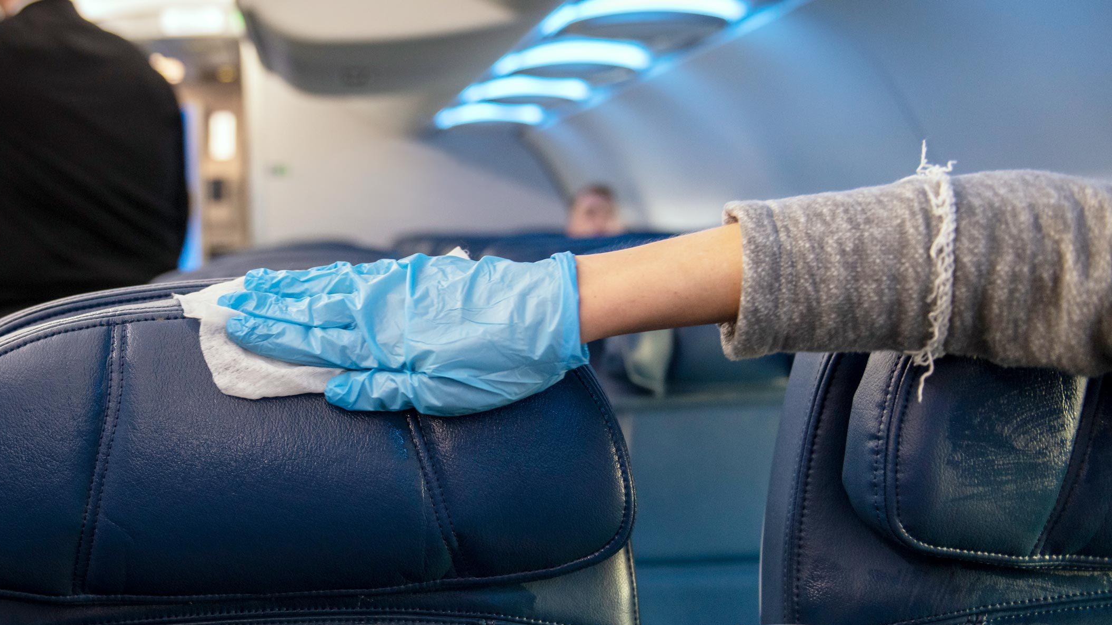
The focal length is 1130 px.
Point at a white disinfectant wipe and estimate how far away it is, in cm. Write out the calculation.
Location: (247, 362)
Opposite edges: (174, 296), (326, 383)
Size in pixels = √((326 - 174)² + (383 - 296)²) = 175 px
Physical size ≈ 9.8 cm
Distance = focal length · physical size / size in pixels = 1130 · 9.8 / 175 = 63.3 cm
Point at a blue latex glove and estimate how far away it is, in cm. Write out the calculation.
Location: (420, 328)
Opposite edges: (228, 323), (579, 333)
Size in pixels = √((579 - 228)² + (333 - 323)²) = 351 px
Physical size ≈ 20.5 cm
Distance = focal length · physical size / size in pixels = 1130 · 20.5 / 351 = 66.0 cm
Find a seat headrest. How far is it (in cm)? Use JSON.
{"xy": [241, 475], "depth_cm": 61.8}
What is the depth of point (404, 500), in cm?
62.3
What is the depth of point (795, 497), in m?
0.694
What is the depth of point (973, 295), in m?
0.608
